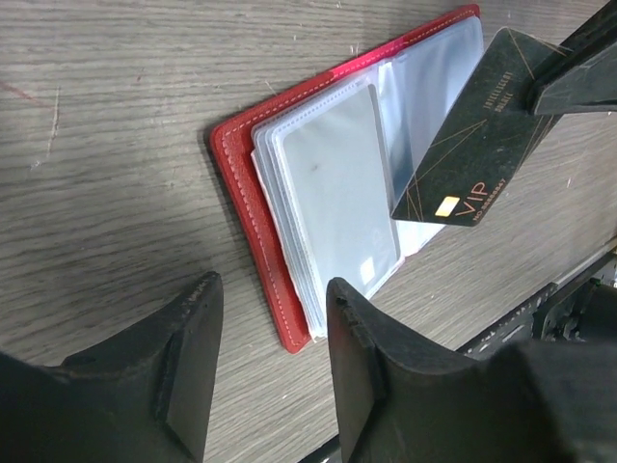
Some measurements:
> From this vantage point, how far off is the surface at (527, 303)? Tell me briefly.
Estimated at 381 mm.
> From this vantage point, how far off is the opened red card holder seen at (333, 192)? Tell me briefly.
Estimated at 159 mm.
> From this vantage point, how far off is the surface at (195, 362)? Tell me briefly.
Estimated at 91 mm.
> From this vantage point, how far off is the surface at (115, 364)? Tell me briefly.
Estimated at 69 mm.
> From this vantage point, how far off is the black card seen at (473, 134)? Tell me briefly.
Estimated at 175 mm.
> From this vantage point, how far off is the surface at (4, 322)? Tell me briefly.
Estimated at 106 mm.
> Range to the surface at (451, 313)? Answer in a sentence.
That's 284 mm.
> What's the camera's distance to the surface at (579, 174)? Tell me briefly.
Somewhere near 377 mm.
